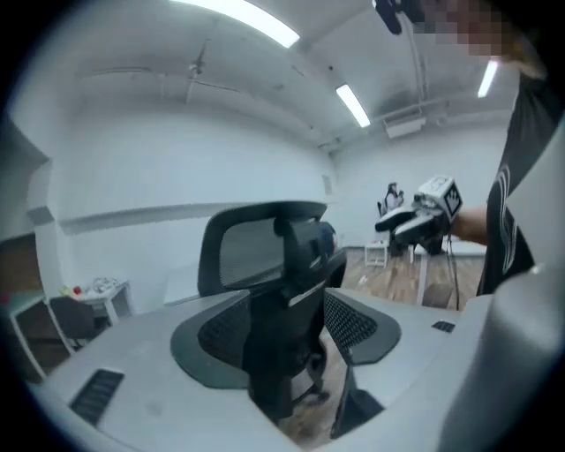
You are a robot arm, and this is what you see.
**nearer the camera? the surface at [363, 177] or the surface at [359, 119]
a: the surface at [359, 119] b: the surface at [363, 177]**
a

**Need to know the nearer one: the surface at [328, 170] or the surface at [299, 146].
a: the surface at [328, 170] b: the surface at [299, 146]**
b

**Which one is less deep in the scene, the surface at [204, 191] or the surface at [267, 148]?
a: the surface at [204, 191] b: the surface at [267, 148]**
a

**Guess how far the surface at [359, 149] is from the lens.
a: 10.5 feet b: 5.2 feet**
a

